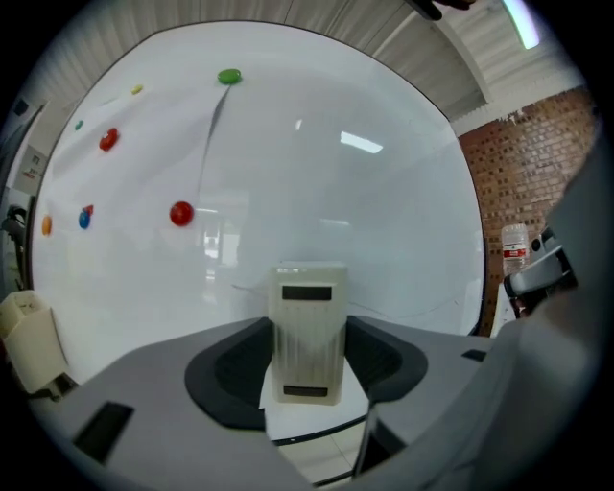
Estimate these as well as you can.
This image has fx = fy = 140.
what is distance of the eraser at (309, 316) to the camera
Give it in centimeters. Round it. 8 centimeters
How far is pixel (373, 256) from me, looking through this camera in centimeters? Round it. 18 centimeters
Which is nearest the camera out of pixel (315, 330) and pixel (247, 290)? pixel (315, 330)
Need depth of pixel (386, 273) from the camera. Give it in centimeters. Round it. 18 centimeters
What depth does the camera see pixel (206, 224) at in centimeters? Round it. 12 centimeters
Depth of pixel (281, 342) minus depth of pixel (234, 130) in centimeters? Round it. -5 centimeters
